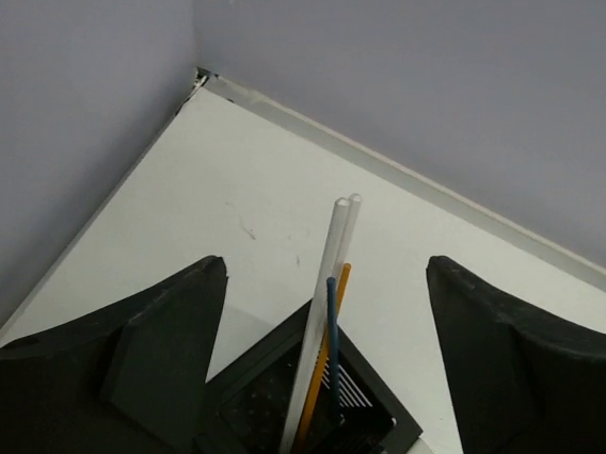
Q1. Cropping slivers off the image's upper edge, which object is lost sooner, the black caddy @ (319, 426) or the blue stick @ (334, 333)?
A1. the blue stick

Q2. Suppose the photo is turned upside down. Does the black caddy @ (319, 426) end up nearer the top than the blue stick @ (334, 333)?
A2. yes

